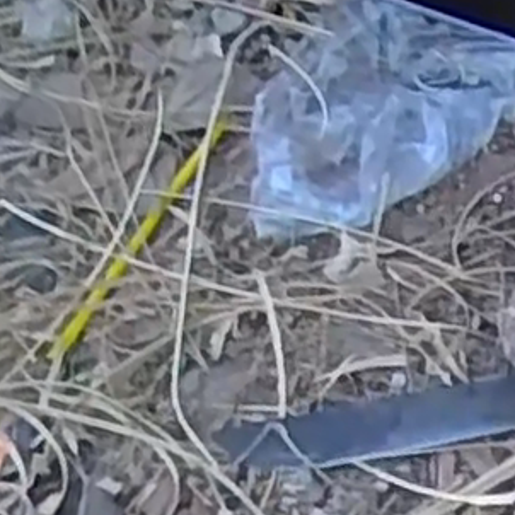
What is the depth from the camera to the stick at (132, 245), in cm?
66.3
